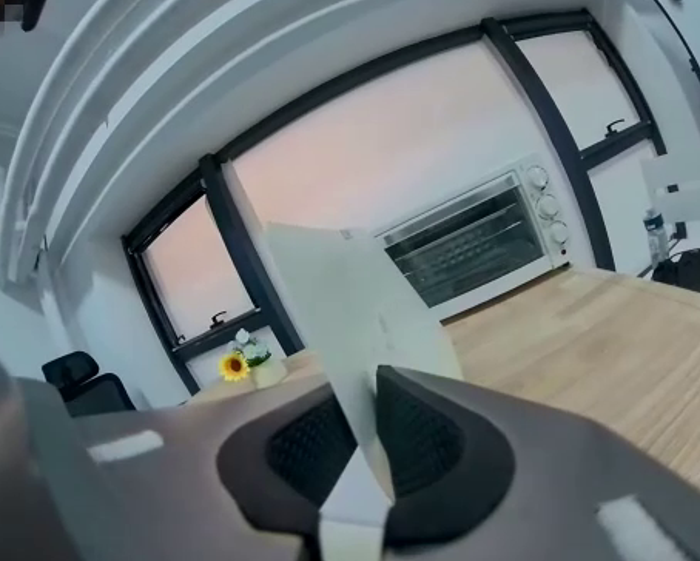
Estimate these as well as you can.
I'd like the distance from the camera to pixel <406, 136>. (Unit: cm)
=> About 93.6 cm.
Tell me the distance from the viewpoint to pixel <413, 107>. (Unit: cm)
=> About 89.7 cm.
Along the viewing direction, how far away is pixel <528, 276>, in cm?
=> About 42.1 cm.
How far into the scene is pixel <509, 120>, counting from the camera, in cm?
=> About 82.3 cm.
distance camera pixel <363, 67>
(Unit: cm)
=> About 84.9 cm.
